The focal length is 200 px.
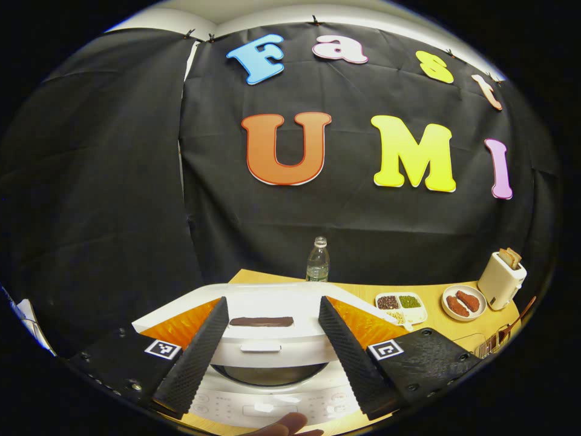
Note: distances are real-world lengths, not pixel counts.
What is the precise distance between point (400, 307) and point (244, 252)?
602mm

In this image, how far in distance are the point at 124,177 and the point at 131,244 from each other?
0.860 ft

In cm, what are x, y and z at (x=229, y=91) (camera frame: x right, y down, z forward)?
(-23.6, -57.2, 58.3)

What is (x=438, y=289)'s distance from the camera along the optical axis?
0.476 meters

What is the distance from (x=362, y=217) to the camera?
62.5 centimetres

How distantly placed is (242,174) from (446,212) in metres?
0.777

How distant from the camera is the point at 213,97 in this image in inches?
23.07

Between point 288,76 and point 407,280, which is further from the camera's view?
point 407,280

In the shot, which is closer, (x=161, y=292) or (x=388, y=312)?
(x=388, y=312)

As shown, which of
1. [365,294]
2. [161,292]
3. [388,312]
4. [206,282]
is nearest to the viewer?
[388,312]

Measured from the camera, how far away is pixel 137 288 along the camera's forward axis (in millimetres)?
502

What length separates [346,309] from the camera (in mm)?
127

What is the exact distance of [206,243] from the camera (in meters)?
0.755

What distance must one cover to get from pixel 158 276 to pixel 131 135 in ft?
1.980

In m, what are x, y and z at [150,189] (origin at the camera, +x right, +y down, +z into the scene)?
(-0.490, -0.118, 0.542)

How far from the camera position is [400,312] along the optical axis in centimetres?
40.2

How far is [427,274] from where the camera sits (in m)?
0.623
